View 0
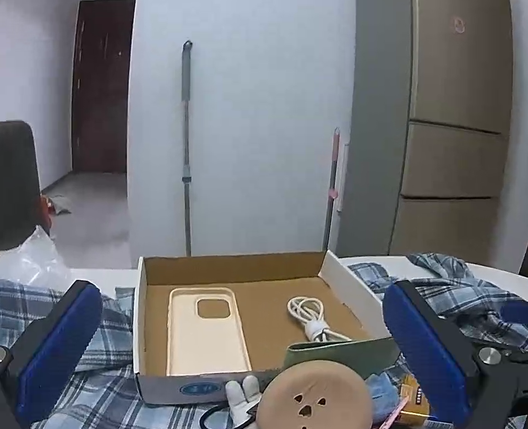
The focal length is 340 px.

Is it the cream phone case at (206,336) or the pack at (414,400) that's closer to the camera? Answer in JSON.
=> {"estimate": "pack"}
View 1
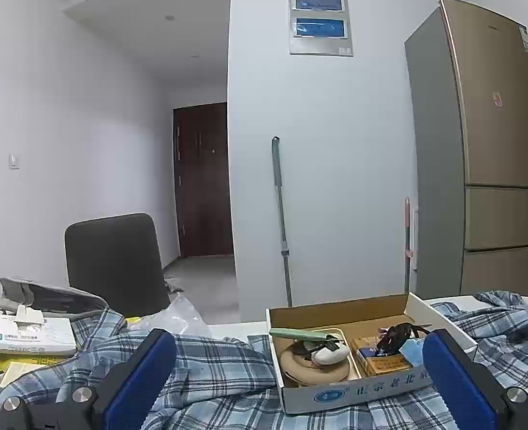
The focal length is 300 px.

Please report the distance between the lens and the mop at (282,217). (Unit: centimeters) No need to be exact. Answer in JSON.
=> {"estimate_cm": 141}
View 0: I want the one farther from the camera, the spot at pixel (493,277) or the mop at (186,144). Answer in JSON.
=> {"estimate": "mop at (186,144)"}
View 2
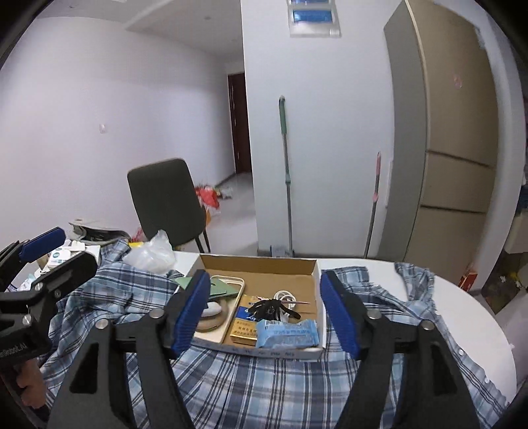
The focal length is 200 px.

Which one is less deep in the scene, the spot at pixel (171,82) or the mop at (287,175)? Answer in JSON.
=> {"estimate": "mop at (287,175)"}
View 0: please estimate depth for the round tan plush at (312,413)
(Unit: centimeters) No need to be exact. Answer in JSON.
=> {"estimate_cm": 20}
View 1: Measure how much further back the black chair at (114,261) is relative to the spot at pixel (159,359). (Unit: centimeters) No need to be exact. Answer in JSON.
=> {"estimate_cm": 83}
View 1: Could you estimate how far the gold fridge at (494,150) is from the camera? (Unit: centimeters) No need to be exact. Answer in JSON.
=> {"estimate_cm": 86}
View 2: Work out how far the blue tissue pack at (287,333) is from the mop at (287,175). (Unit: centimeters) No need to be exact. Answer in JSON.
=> {"estimate_cm": 114}
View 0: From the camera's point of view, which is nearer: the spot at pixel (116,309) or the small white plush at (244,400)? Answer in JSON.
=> {"estimate": "small white plush at (244,400)"}
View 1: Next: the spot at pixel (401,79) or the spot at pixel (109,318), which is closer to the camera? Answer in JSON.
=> {"estimate": "spot at pixel (109,318)"}
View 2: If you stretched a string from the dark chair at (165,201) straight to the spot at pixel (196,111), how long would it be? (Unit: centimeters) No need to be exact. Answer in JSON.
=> {"estimate_cm": 222}
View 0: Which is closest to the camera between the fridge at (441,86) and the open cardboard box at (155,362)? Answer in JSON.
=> {"estimate": "open cardboard box"}
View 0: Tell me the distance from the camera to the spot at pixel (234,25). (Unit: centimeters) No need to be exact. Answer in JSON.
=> {"estimate_cm": 119}
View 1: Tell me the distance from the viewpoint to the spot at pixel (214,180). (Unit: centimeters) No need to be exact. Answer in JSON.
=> {"estimate_cm": 397}
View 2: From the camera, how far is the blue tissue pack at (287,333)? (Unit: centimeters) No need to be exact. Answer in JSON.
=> {"estimate_cm": 23}
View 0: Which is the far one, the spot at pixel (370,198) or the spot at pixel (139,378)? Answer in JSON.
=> {"estimate": "spot at pixel (370,198)"}
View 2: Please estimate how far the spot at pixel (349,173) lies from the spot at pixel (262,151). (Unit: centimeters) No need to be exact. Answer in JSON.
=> {"estimate_cm": 59}
